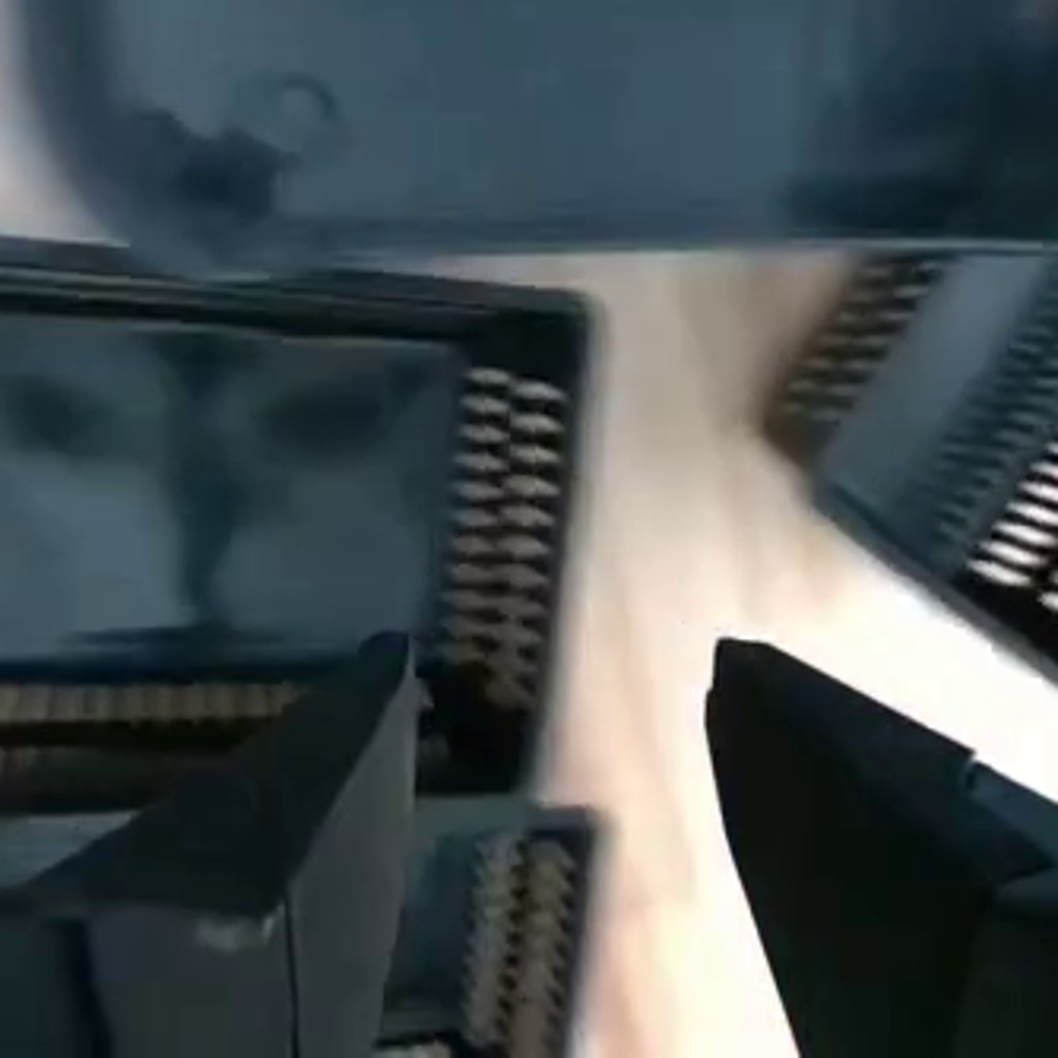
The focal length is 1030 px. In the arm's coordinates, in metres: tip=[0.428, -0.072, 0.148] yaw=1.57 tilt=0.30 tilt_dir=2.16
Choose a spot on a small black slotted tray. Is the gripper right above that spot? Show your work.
Small black slotted tray: pixel (156, 536)
Where the gripper would land: (365, 449)
Gap right in the picture ≈ -0.051 m
Gap up in the picture ≈ -0.019 m
Picture right, in the arm's axes = (cos(yaw), sin(yaw)) = (cos(1.57), sin(1.57)) = (0.001, 1.000)
Picture up, in the arm's axes = (-sin(yaw), cos(yaw)) = (-1.000, 0.001)
Move = gap right · picture right + gap up · picture up = -0.051 · (0.001, 1.000) + (-0.019) · (-1.000, 0.001) = (0.019, -0.051) m
Target = tip + move = (0.428, -0.072) + (0.019, -0.051) = (0.447, -0.123) m
Length of the move = √(0.019² + (-0.051)²) = 0.054 m
Lined up (within 0.02 m)? 0.054 ≥ 0.02, so no
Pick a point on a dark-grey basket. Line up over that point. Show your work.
Dark-grey basket: pixel (704, 77)
Where the gripper would land: (365, 449)
Gap right in the picture ≈ 0.084 m
Gap up in the picture ≈ 0.090 m
Picture right, in the arm's axes = (cos(yaw), sin(yaw)) = (cos(1.57), sin(1.57)) = (0.001, 1.000)
Picture up, in the arm's axes = (-sin(yaw), cos(yaw)) = (-1.000, 0.001)
Move = gap right · picture right + gap up · picture up = 0.084 · (0.001, 1.000) + 0.090 · (-1.000, 0.001) = (-0.090, 0.084) m
Target = tip + move = (0.428, -0.072) + (-0.090, 0.084) = (0.338, 0.012) m
Length of the move = √((-0.090)² + 0.084²) = 0.123 m
Lined up before the move (within 0.02 m)? 0.123 ≥ 0.02, so no
